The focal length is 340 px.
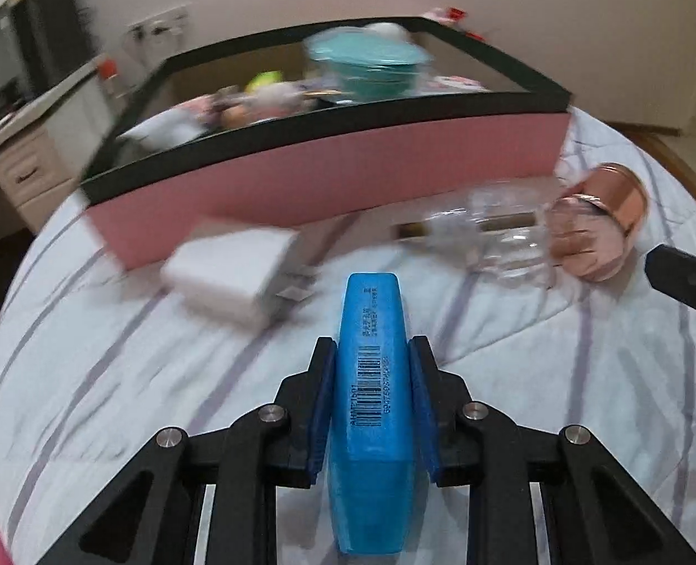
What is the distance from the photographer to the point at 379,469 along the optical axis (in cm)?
8.0

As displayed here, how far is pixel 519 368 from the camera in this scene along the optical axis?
11.3 cm

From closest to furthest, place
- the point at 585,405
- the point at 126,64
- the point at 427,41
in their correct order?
1. the point at 585,405
2. the point at 427,41
3. the point at 126,64

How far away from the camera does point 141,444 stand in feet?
0.33

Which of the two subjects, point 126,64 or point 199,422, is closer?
point 199,422

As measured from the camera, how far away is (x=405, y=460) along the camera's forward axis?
0.08 meters

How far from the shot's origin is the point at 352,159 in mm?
146

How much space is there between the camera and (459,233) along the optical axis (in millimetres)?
136

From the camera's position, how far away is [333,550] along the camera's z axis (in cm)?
8.0

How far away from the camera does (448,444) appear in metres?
0.07

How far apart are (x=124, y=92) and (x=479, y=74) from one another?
128.7 centimetres

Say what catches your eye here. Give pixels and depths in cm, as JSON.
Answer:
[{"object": "barcode", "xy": [371, 394], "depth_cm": 9.5}, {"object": "white charger plug", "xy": [233, 277], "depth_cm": 12.4}, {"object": "teal bowl", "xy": [371, 61], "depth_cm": 14.8}, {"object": "rose-gold cap", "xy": [596, 230], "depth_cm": 11.5}]

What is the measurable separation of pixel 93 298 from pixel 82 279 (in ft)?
0.07

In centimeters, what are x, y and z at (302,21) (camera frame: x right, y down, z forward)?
(-18.2, -93.9, 96.9)

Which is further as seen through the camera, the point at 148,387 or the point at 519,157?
the point at 519,157

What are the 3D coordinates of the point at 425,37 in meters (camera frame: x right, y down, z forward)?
(0.078, -0.256, 0.284)

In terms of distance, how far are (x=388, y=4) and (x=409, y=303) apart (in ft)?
4.40

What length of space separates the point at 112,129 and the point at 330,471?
0.691ft
